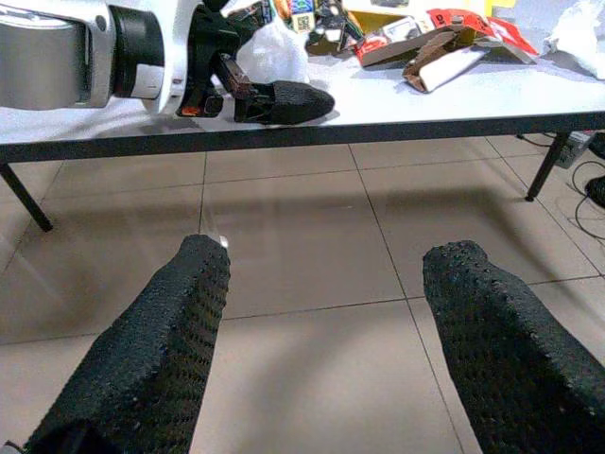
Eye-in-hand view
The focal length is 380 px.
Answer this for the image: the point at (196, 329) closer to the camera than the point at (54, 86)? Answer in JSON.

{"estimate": true}

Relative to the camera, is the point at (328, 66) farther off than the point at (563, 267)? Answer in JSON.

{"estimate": false}

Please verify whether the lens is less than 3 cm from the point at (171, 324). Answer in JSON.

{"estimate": false}

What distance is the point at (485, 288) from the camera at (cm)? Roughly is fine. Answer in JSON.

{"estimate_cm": 7}

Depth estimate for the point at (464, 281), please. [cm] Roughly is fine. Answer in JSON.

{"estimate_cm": 8}

